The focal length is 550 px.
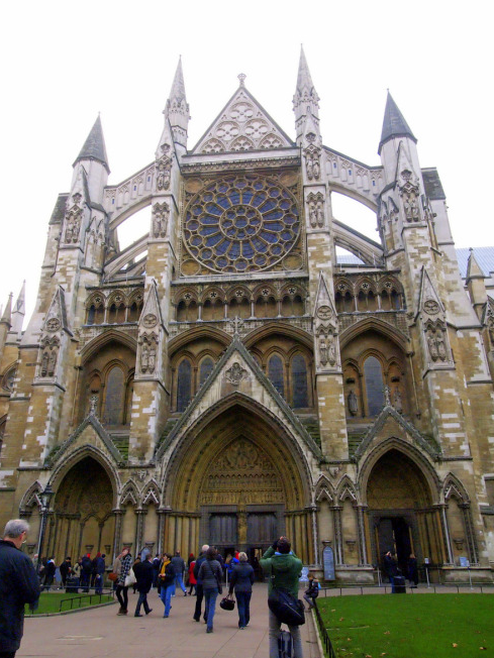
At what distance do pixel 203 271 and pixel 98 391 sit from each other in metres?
7.88

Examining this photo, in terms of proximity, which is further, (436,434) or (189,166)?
(189,166)

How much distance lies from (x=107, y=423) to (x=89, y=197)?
1212 centimetres

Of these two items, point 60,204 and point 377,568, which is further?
point 60,204

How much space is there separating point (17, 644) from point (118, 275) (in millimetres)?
25870

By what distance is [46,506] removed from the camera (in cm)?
2035

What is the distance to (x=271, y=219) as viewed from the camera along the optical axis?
29152mm

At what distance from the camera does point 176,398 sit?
83.8ft

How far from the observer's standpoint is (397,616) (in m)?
11.0

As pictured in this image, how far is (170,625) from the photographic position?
10.8 metres

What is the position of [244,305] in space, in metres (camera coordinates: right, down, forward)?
(-0.10, -1.13, 26.24)

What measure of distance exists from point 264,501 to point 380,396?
22.5 ft

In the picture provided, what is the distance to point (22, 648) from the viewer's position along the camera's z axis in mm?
8280

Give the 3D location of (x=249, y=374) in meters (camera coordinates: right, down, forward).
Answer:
(0.08, 1.93, 23.13)

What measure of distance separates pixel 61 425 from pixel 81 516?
3.97 meters

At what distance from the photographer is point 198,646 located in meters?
8.37

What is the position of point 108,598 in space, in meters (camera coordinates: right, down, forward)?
(-4.12, 8.05, 16.37)

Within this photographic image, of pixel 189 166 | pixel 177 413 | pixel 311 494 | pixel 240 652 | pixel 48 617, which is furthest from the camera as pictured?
pixel 189 166

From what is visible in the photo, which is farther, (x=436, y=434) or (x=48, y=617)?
(x=436, y=434)

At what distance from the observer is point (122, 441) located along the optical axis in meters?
23.9

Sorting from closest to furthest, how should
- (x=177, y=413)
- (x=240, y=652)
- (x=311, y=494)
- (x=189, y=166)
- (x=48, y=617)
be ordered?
(x=240, y=652), (x=48, y=617), (x=311, y=494), (x=177, y=413), (x=189, y=166)

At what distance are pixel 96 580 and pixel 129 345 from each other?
10224 millimetres

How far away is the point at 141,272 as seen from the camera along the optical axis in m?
29.7
